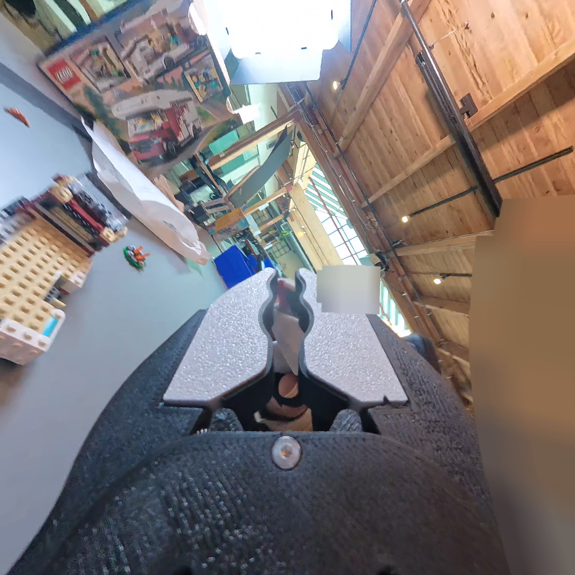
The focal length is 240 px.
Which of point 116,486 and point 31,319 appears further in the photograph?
point 31,319

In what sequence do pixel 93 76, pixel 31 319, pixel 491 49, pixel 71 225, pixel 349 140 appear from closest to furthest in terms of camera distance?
pixel 31 319 → pixel 71 225 → pixel 93 76 → pixel 491 49 → pixel 349 140

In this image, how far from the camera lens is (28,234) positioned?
0.175m

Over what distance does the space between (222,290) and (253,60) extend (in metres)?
0.576

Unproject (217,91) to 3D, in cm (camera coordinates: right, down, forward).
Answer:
(-14.1, -39.6, 48.7)

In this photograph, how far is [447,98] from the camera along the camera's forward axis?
217.0 cm

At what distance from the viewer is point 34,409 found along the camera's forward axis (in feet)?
0.455

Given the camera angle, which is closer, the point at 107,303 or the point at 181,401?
the point at 181,401

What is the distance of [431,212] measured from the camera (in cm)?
384.9

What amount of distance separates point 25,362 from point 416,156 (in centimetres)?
440.8

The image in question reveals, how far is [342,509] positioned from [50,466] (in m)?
0.175

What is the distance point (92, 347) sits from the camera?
0.196m

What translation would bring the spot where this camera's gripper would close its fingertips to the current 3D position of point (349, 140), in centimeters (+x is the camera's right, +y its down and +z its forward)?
(120.8, -285.7, 454.3)

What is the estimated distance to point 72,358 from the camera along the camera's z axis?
0.175m

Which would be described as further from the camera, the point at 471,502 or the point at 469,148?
the point at 469,148

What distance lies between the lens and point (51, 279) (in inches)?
6.65

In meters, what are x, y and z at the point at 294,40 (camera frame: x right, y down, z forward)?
(0.016, -0.551, 0.538)

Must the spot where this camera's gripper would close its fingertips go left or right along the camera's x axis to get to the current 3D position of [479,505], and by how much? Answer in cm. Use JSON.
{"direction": "right", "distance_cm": 3.7}

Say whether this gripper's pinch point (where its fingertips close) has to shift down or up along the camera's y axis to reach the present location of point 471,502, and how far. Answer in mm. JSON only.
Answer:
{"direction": "down", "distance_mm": 49}

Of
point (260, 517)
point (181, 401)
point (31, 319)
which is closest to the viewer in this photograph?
point (260, 517)

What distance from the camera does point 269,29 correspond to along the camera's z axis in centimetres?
53.9

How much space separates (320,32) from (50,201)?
0.622m

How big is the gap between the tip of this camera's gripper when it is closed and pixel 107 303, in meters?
0.201

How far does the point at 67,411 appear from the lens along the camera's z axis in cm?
15.4

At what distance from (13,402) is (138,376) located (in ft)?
0.426

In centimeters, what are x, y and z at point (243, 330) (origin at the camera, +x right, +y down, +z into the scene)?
(-1.5, 1.5, 8.5)

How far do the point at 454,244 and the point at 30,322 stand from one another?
13.371 ft
